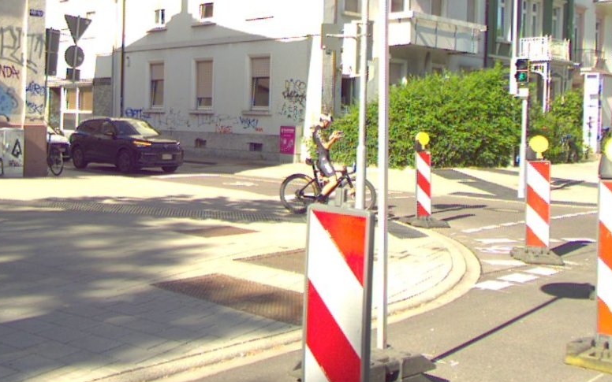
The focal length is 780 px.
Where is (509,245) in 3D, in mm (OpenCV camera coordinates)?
(2571, 664, 11245)

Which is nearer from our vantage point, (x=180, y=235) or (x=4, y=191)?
(x=180, y=235)

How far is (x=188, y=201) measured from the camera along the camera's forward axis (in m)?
14.1

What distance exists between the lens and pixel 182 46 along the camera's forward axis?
32.5m

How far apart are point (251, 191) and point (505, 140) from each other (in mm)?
12558

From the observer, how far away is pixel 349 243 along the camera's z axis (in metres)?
10.3

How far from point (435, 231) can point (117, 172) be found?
11017 mm

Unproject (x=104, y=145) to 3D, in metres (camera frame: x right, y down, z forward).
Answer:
(-6.09, -1.31, 23.22)

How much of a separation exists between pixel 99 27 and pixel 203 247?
29.8m

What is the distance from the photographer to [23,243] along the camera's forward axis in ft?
27.7

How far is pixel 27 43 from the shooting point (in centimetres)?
1784

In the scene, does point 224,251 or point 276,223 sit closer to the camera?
point 224,251

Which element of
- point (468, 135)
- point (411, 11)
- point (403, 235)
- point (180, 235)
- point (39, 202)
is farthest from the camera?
point (411, 11)

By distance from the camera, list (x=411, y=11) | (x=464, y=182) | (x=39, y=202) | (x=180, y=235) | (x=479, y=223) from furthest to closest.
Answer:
(x=411, y=11), (x=464, y=182), (x=479, y=223), (x=39, y=202), (x=180, y=235)

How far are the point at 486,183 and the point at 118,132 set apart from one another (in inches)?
404

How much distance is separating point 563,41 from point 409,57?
38.6ft

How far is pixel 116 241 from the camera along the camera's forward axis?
914cm

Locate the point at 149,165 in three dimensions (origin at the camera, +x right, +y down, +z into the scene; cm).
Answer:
(-510, -76, 2528)

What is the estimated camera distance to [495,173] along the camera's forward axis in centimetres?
2425

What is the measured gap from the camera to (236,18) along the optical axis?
30251 mm

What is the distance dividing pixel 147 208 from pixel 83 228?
285 centimetres

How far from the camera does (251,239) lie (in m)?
10.1

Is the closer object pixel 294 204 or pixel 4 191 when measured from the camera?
pixel 4 191
